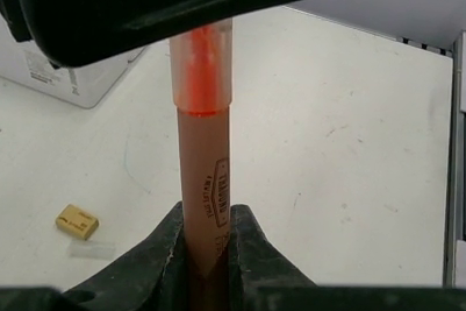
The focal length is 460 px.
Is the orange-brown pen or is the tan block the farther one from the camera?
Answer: the tan block
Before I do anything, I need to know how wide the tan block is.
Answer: 36 millimeters
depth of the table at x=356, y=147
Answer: 535 millimeters
